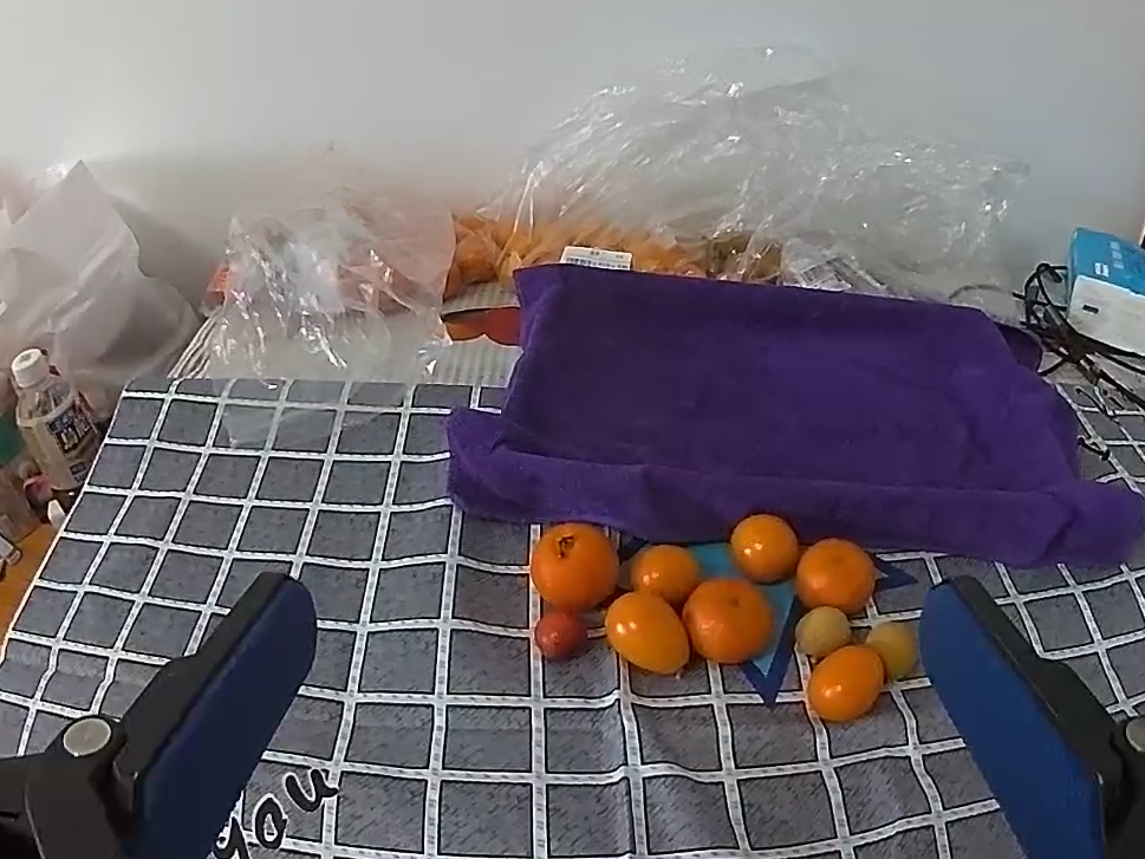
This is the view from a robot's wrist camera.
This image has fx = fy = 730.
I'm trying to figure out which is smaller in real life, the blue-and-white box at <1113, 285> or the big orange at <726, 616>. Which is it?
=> big orange
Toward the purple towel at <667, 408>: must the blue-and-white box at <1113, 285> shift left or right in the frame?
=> left
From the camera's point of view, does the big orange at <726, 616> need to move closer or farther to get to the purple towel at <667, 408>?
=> farther
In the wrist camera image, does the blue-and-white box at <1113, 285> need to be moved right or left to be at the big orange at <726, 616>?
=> left
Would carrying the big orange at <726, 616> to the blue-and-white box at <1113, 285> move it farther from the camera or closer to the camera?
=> farther
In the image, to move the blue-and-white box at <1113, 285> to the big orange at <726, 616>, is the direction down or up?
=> down
